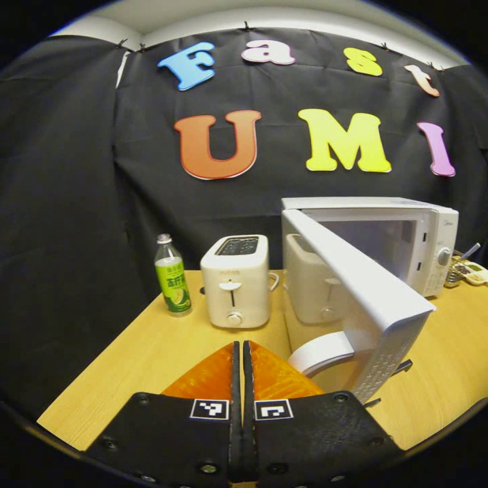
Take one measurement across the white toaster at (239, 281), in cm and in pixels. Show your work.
True size ≈ 11.6 cm
Opposite edges: (204, 283), (269, 281)
Apparent size = √((269 − 204)² + (283 − 281)²) = 65 px
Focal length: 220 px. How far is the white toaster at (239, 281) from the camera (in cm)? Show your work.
Distance = focal length × true size / apparent size = 220 × 11.6 / 65 = 39.3 cm
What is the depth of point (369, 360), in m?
0.088
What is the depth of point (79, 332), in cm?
53.5
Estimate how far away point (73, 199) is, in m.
0.518
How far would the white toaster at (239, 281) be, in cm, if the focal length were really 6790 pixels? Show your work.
Distance = focal length × true size / apparent size = 6790 × 11.6 / 65 = 1211.8 cm
